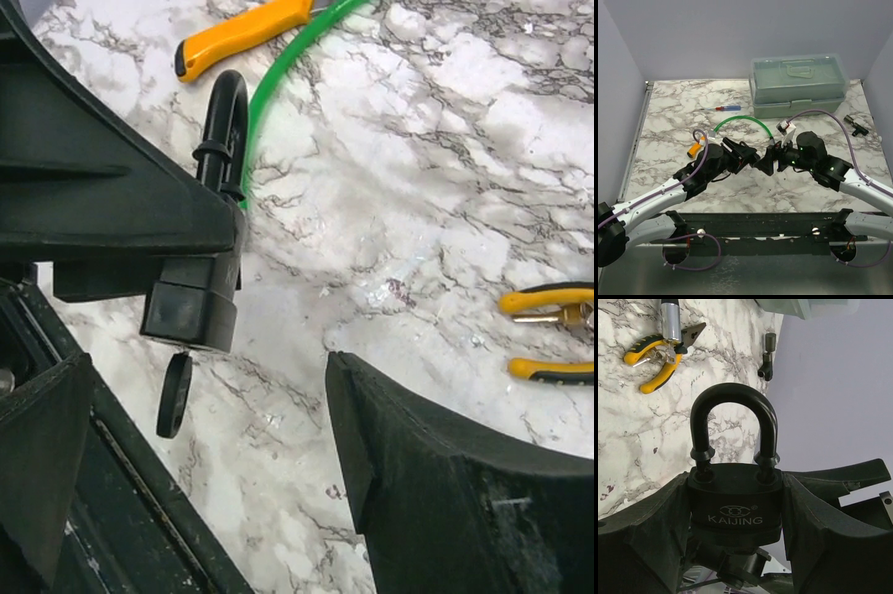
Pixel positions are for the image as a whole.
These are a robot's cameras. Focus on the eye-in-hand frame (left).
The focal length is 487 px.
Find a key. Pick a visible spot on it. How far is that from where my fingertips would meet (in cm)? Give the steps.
Where the fingertips would meet: pixel (212, 364), depth ≈ 14.9 cm
Key: pixel (174, 393), depth ≈ 15.3 cm
Forward = object depth - fingertip depth = 15.3 - 14.9 = 0.4 cm
Right of the fingertips ≈ -1.2 cm
Down from the fingertips ≈ 1.0 cm
Distance = sqrt(forward^2 + right^2 + down^2) = sqrt(0.4^2 + (-1.2)^2 + 1.0^2) = 1.6 cm
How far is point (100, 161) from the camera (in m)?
0.139
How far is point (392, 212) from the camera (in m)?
0.333
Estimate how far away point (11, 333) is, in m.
0.448
